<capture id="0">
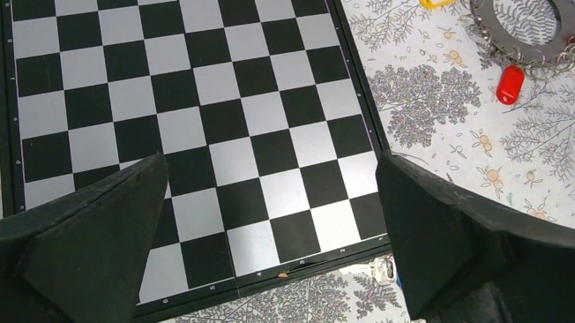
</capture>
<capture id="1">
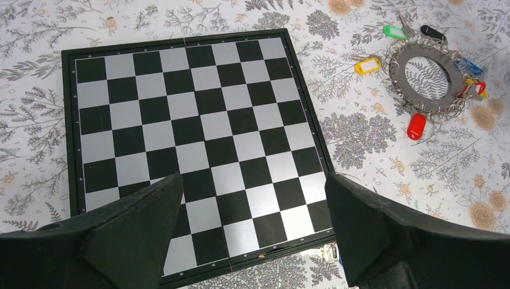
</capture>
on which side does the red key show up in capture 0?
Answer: right
